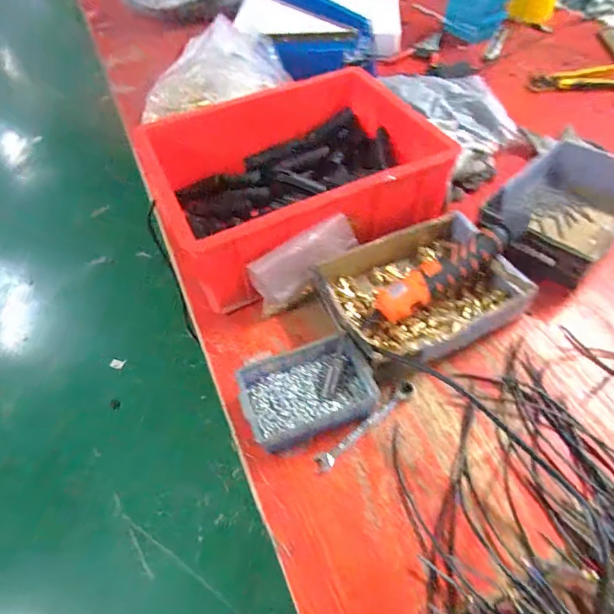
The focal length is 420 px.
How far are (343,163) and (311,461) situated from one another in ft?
1.62

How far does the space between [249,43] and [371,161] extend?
1.209 ft

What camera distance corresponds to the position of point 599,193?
2.222 ft

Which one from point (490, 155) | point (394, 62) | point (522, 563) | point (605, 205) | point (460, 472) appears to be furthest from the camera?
point (394, 62)

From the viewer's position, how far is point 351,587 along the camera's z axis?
405mm

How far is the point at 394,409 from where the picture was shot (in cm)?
50.4

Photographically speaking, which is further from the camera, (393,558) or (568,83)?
(568,83)

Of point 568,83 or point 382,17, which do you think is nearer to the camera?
point 568,83

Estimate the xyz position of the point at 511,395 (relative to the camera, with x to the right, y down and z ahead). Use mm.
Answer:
(244, 105, 502)

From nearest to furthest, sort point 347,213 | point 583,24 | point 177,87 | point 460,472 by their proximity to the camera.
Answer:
point 460,472, point 347,213, point 177,87, point 583,24

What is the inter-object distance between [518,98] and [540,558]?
3.229 ft

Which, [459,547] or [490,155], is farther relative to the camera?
[490,155]

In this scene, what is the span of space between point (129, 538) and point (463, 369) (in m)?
1.13

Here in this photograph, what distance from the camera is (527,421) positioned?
0.48 m

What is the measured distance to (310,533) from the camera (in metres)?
0.43

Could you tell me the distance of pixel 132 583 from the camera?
3.837 feet

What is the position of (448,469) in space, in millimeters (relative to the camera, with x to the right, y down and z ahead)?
(154, 178, 461)

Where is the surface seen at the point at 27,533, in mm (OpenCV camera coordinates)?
(-898, 729, 1353)

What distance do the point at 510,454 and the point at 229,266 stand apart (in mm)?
392

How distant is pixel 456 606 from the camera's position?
0.39 m

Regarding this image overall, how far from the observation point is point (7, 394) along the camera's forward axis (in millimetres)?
1682

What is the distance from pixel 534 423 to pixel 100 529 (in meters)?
1.25

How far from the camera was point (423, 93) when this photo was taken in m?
0.81
